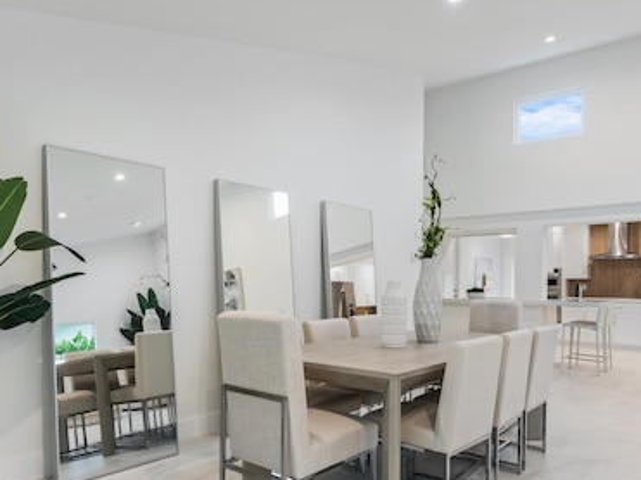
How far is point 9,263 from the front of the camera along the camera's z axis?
321 centimetres

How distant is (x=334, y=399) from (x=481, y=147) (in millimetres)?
5471

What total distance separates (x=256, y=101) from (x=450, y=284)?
581 cm

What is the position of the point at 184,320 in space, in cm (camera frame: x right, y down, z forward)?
(-102, 62, 400)

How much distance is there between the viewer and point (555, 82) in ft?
23.1

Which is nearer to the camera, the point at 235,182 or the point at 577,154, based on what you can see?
the point at 235,182

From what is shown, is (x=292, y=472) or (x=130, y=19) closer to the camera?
(x=292, y=472)

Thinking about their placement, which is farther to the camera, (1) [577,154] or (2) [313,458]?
(1) [577,154]

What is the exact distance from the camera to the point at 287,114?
4.93m

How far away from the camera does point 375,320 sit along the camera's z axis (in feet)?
13.9

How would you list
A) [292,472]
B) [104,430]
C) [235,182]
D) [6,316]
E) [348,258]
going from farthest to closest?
[348,258] > [235,182] > [104,430] > [6,316] > [292,472]

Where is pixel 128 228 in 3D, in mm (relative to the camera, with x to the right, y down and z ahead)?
(-1315, -63, 3731)

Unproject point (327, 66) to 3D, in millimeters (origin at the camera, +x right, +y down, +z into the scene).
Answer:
(79, -1661, 5303)

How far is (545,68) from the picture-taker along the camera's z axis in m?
7.13

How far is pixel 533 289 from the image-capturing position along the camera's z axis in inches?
290

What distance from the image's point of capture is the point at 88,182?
11.8ft

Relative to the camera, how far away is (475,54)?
6177 millimetres

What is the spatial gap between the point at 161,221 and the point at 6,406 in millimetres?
1530

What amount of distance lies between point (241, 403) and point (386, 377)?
27.1 inches

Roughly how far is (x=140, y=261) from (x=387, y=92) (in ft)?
11.2

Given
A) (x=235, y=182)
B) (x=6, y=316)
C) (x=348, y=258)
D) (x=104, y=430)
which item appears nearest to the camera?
(x=6, y=316)

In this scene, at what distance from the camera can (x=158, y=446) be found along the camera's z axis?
3.61 metres

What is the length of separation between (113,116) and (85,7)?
2.17 feet
